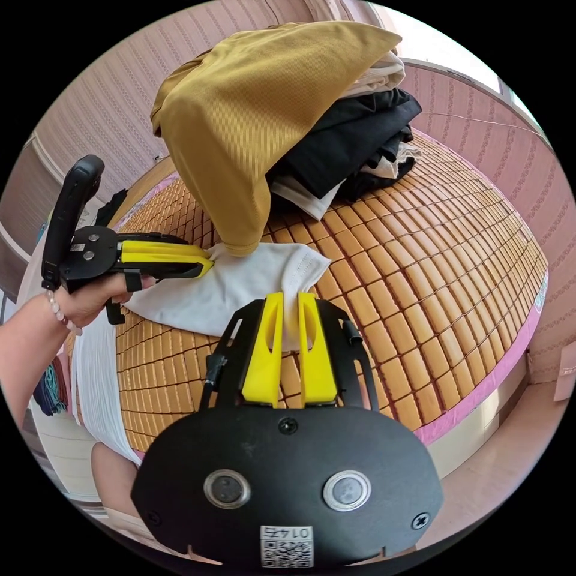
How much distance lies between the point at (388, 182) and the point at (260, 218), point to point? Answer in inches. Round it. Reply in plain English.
Going straight from the point at (388, 182) to the point at (260, 218) covers 9in.
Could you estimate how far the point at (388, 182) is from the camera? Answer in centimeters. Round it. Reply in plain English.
From where the picture was taken, the point at (388, 182) is about 21cm away.
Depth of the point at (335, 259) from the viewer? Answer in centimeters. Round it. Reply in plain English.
Along the camera's viewing axis, the point at (335, 259) is 19cm out.
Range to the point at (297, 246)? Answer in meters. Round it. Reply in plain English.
The distance from the camera to the point at (297, 246) is 0.19m.
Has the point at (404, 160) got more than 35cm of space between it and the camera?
No
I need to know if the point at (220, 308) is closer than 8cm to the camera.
No
